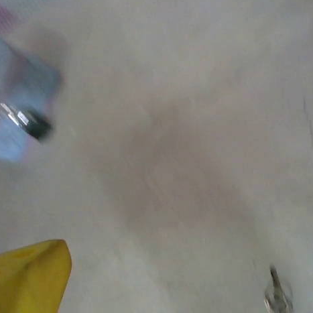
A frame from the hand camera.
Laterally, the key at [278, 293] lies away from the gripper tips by 7 cm right.
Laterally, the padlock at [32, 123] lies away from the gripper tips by 26 cm left.
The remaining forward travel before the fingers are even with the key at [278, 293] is 8 cm.
